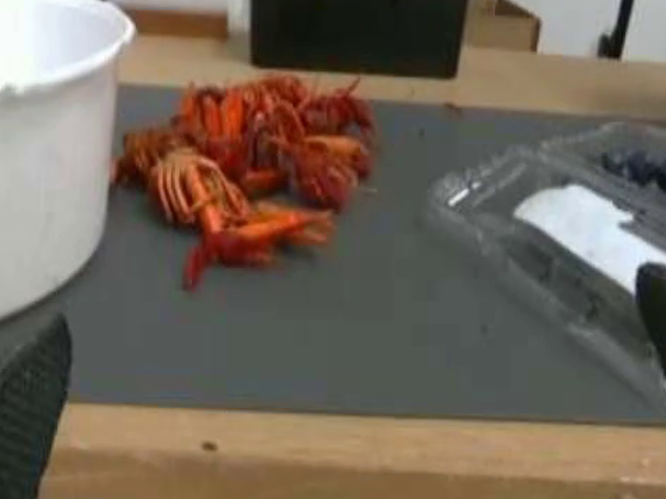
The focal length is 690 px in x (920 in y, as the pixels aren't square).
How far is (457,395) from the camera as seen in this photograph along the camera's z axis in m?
0.306

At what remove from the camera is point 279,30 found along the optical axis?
71.3 centimetres

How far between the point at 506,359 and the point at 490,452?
59mm

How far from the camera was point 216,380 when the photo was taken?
297 mm

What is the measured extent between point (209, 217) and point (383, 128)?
243 millimetres

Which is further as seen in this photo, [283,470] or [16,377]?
[283,470]

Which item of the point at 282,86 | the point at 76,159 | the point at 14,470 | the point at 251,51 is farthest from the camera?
the point at 251,51

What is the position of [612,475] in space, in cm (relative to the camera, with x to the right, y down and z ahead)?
(11.1, 6.9, 27.8)

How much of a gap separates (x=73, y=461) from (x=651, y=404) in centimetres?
25.4

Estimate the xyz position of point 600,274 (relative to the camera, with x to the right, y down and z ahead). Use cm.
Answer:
(14.0, 1.0, 36.4)

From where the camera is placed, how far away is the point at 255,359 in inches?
12.33

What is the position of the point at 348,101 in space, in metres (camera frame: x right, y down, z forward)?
(0.011, -0.089, 0.554)

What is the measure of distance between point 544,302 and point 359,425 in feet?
0.426

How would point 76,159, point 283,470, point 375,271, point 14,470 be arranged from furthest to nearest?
point 375,271
point 76,159
point 283,470
point 14,470

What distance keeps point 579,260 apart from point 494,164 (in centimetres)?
10.7

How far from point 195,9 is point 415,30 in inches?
10.80

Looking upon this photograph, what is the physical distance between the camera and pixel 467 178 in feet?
1.515

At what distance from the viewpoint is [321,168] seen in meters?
0.448

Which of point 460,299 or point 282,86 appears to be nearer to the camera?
point 460,299

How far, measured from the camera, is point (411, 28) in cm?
73.0

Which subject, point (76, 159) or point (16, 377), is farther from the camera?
point (76, 159)

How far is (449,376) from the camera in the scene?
0.318 meters

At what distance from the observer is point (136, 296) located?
1.122ft
